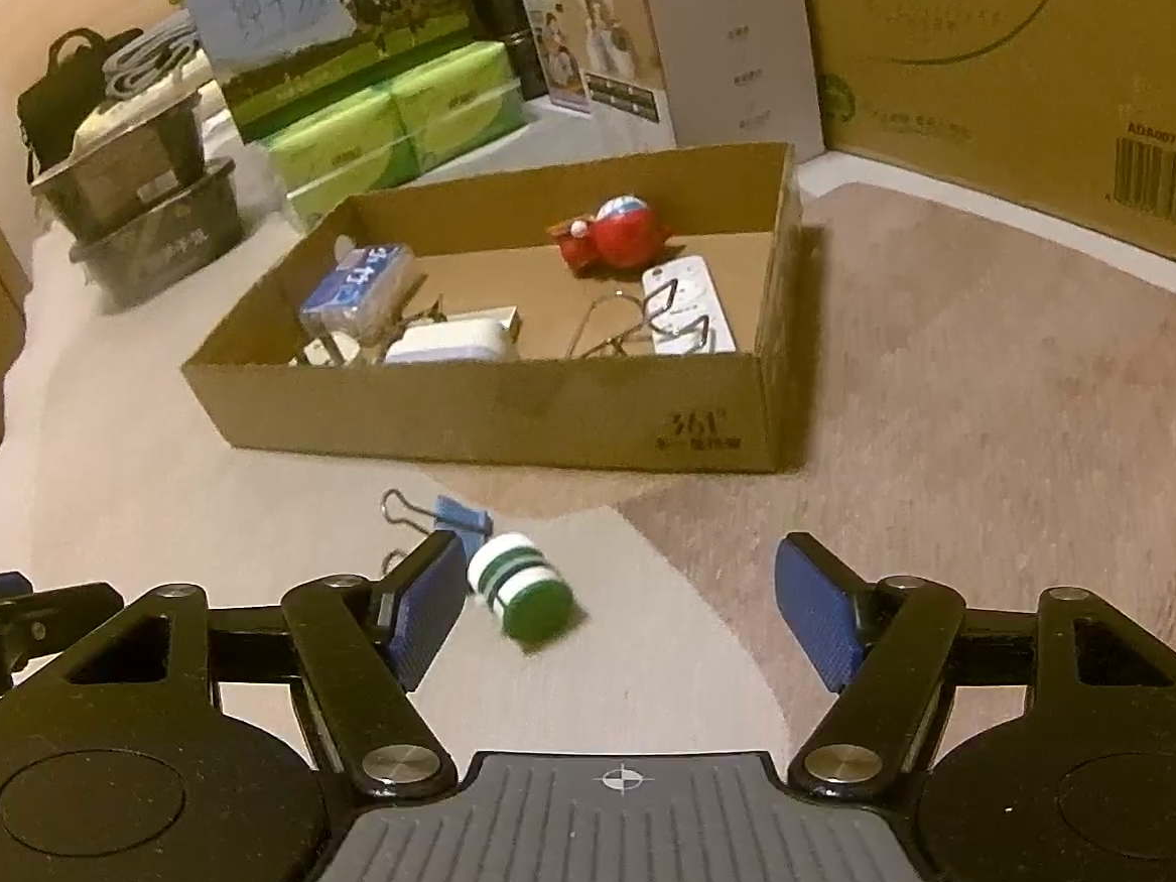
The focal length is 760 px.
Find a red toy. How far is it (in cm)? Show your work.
Location: (625, 234)
Edge pixels: (566, 262), (658, 218)
Apparent span = √((658 - 566)² + (262 - 218)²) = 102 px
True span ≈ 6.6 cm
Depth = focal length · true span / apparent span = 760 · 6.6 / 102 = 49.2 cm
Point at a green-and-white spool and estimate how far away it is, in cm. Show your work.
Location: (513, 581)
Edge pixels: (486, 540), (555, 635)
Apparent span = √((555 - 486)² + (635 - 540)²) = 117 px
True span ≈ 4.6 cm
Depth = focal length · true span / apparent span = 760 · 4.6 / 117 = 29.9 cm
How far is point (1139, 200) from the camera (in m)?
0.366
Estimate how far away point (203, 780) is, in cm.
4.9
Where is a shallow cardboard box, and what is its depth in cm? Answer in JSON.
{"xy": [636, 412], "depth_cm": 31.7}
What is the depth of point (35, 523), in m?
0.413
